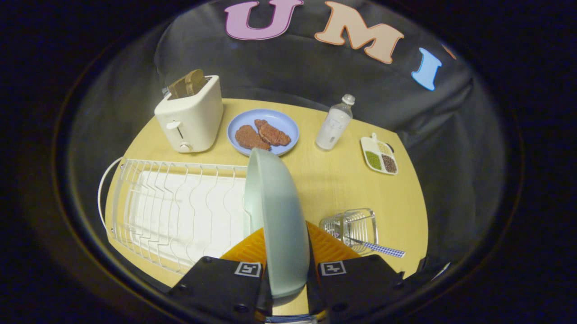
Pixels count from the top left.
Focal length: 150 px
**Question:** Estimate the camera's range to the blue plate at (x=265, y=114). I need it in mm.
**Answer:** 468 mm

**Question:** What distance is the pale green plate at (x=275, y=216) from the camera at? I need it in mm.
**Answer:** 86 mm

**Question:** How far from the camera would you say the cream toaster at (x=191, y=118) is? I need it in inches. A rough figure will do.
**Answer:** 10 in

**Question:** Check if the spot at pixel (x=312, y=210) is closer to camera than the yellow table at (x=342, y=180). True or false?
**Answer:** true

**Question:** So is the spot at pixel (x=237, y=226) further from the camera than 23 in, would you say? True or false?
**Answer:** false

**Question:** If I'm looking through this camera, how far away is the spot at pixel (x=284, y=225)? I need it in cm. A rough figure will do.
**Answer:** 8 cm

